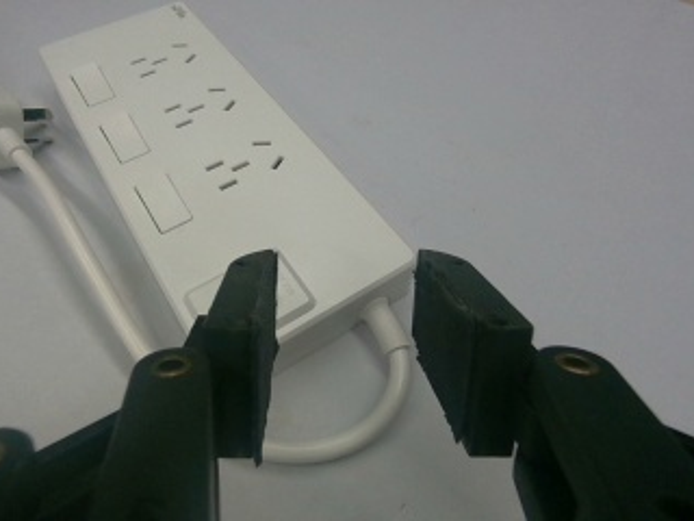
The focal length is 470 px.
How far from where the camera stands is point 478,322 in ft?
0.254

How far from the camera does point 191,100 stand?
215mm

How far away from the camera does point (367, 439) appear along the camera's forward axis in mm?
157

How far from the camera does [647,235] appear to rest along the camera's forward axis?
218 millimetres

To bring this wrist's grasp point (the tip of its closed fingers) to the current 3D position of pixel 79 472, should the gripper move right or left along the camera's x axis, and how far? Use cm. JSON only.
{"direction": "left", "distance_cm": 3.5}

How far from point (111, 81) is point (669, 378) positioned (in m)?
0.270

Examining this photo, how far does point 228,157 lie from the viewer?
0.197 m

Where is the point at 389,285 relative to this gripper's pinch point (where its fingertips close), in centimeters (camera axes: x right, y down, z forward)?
(1.6, 0.3, 6.2)

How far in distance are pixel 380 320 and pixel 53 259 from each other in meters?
0.142

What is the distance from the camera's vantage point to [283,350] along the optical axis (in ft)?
0.527

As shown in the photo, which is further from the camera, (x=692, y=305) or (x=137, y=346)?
(x=692, y=305)

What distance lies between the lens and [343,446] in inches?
6.08

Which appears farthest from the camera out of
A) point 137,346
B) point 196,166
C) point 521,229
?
point 521,229

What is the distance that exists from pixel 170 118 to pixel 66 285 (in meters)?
0.086

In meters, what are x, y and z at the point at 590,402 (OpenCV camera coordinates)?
(0.032, 0.019, 0.064)

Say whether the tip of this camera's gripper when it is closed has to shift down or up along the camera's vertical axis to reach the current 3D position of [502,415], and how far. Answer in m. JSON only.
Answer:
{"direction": "down", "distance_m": 0.019}

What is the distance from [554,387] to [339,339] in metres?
0.119

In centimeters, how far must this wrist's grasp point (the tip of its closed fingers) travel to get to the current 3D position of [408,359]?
6.7

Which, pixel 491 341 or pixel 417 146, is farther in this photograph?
pixel 417 146

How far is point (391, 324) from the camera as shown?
17.3 centimetres

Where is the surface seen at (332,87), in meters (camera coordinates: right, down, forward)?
(-0.008, -0.096, 0.263)

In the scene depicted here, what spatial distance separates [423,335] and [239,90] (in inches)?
6.63

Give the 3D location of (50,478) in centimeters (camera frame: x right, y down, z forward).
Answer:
(-3.9, 2.9, 5.8)

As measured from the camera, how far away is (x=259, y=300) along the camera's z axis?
8.4 cm

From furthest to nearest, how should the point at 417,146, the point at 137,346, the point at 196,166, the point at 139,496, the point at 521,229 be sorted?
1. the point at 417,146
2. the point at 521,229
3. the point at 196,166
4. the point at 137,346
5. the point at 139,496

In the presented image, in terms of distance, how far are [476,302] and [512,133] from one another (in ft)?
0.631
